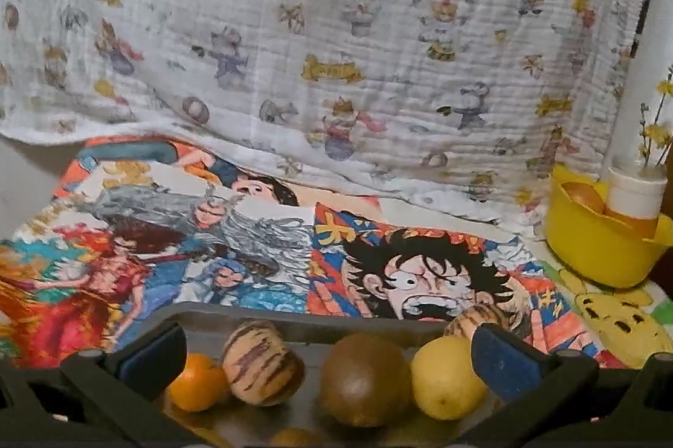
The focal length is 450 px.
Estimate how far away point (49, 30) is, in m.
0.457
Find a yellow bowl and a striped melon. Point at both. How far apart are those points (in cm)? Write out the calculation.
Yellow bowl: at (606, 246), depth ≈ 46.5 cm
Striped melon: at (262, 364), depth ≈ 24.0 cm
Offset in the image plane ≈ 37.5 cm
Depth offset = 46.5 − 24.0 = 22.5 cm
Distance = √(offset in the image plane² + depth offset²) = √(37.5² + 22.5²) = 43.7 cm
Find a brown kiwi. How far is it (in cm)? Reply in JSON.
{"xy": [365, 382], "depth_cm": 24.5}
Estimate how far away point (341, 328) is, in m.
0.331
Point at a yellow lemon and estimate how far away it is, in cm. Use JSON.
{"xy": [446, 379], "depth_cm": 25.6}
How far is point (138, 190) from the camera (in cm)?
43.7
